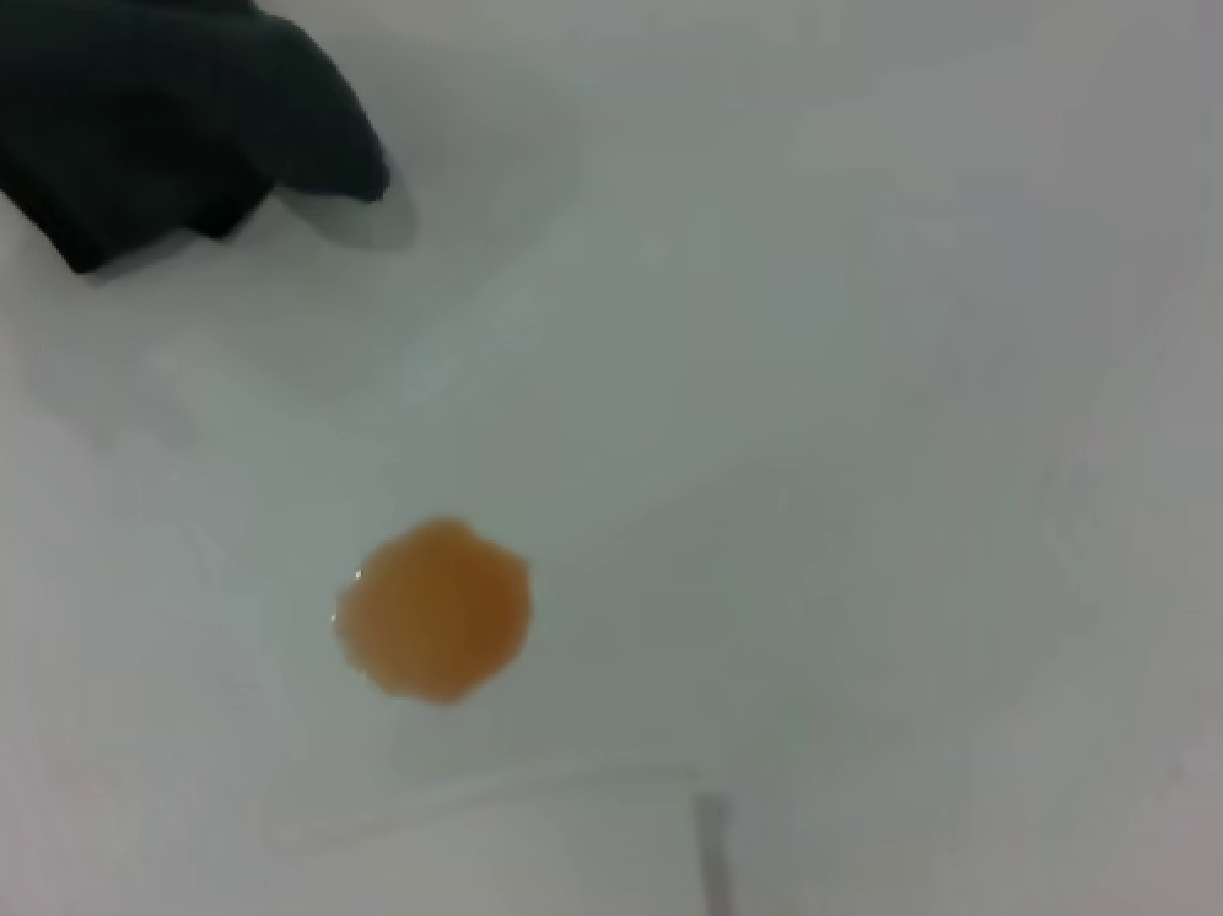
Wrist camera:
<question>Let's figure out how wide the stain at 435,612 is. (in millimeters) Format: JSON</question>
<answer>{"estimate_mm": 38}</answer>
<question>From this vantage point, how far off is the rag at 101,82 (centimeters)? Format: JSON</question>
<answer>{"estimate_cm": 32.8}</answer>
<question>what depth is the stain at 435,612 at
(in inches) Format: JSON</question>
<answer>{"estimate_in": 12.2}</answer>
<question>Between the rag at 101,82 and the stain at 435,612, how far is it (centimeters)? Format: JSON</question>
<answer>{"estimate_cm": 13.8}</answer>
